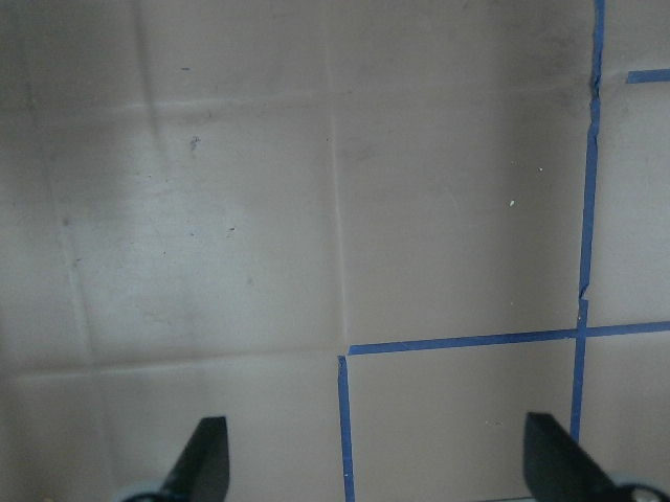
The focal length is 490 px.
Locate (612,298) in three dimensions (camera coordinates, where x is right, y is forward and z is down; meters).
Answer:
(0.269, 0.471, 0.045)

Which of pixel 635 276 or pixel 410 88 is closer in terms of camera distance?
pixel 410 88

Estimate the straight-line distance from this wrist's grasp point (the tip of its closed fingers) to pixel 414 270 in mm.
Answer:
306

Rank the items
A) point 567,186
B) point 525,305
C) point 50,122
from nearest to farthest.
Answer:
1. point 50,122
2. point 567,186
3. point 525,305

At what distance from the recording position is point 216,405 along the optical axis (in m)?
0.486

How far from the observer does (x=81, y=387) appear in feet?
1.558

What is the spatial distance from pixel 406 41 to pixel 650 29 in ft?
0.683

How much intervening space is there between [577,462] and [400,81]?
1.173ft

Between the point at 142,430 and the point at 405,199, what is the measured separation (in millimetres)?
347

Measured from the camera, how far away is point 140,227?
0.438 metres

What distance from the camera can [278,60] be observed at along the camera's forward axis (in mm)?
407

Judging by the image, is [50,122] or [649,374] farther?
[649,374]

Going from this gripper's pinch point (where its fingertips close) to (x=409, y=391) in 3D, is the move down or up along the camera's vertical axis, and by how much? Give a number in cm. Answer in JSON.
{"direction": "down", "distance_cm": 8.2}

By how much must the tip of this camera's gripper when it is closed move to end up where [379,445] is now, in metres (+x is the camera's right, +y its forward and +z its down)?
(0.032, 0.343, 0.142)

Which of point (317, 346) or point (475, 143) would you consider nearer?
point (475, 143)

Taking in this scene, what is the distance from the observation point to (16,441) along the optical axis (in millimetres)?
487

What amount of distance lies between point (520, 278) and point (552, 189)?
0.286 ft

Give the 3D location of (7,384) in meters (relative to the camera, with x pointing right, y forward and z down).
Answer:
(-0.320, 0.471, 0.129)

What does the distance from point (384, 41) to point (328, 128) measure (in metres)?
0.085

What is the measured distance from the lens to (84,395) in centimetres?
47.7

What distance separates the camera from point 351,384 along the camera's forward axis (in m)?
0.485

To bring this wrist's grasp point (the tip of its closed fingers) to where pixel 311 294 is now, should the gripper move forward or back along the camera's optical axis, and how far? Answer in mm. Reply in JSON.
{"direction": "forward", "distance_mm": 299}

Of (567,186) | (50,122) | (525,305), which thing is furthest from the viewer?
(525,305)

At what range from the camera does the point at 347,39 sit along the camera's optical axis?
15.93 inches

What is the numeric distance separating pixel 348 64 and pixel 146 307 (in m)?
0.287

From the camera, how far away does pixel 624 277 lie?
0.466 metres

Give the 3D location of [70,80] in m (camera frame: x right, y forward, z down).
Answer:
(-0.222, 0.405, -0.145)
